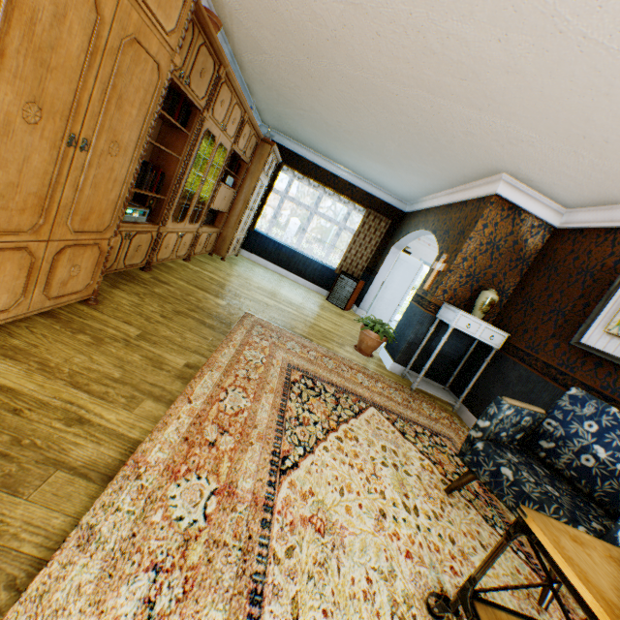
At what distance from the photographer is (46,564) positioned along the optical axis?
101 centimetres

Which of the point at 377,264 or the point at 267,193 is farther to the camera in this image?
the point at 377,264

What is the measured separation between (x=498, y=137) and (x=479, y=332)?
240 centimetres

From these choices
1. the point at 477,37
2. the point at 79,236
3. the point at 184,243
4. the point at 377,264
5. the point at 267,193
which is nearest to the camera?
the point at 79,236

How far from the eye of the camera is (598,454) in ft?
7.57

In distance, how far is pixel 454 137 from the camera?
387cm

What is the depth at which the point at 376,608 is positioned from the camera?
4.46 feet

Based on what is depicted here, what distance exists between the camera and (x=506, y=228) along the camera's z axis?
4.48 meters

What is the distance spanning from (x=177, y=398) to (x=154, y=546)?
0.92 metres

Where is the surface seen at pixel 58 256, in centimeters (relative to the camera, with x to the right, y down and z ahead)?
(-162, -35, 200)

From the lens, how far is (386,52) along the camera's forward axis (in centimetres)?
301

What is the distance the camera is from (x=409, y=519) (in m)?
1.98

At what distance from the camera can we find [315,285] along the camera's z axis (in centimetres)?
877

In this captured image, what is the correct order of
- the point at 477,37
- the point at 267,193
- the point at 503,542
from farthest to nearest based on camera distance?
the point at 267,193, the point at 477,37, the point at 503,542

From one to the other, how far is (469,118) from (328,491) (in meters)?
3.86

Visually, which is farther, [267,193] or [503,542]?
[267,193]

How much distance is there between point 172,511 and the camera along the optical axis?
4.44ft

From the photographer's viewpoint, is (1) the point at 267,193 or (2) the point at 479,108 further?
(1) the point at 267,193

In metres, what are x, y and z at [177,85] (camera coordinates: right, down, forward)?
(-1.23, -2.09, 2.88)

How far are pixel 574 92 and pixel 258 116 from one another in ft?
21.1

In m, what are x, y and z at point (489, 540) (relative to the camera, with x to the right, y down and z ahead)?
(1.26, 1.61, 2.18)

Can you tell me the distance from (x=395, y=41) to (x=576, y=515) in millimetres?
3868

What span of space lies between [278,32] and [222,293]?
3264 millimetres
